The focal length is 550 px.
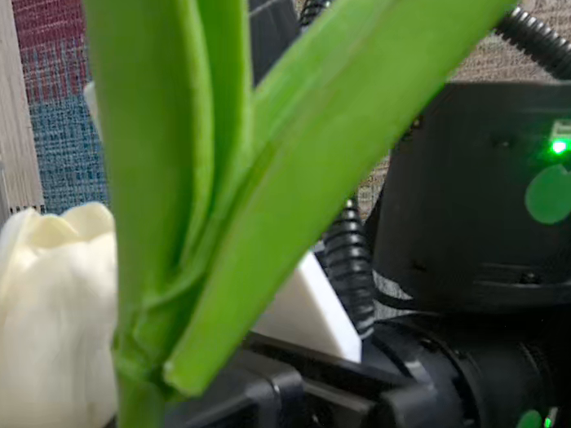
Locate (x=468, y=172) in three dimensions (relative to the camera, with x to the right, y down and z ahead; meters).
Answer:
(0.048, -0.010, 0.185)

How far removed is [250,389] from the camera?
4.72 inches

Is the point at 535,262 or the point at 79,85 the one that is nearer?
the point at 535,262

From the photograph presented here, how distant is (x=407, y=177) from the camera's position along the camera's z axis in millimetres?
195

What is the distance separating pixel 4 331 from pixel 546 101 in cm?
15.7

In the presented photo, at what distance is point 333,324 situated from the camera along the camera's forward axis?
0.467ft

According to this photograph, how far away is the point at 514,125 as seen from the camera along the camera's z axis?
7.22 inches

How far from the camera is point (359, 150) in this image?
0.250ft

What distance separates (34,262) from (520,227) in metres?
0.144

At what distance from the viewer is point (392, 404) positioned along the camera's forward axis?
0.121m

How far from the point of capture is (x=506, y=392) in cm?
19.4

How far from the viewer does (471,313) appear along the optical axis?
0.208 meters

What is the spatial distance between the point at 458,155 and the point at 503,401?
0.072 m

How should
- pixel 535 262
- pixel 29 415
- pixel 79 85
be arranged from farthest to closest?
pixel 79 85, pixel 535 262, pixel 29 415

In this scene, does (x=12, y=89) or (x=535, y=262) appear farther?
(x=12, y=89)

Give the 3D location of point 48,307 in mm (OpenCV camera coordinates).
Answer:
(-41, 15, 88)

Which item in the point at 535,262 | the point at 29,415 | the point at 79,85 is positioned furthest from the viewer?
the point at 79,85

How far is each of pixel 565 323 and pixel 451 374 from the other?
2.01 inches

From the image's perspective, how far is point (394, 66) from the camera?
2.99 inches

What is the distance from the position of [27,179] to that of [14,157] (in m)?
0.034

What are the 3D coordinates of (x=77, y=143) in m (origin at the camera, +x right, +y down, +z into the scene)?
(-0.271, -0.090, 0.693)

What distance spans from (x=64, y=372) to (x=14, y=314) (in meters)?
0.013

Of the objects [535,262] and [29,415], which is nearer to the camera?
[29,415]
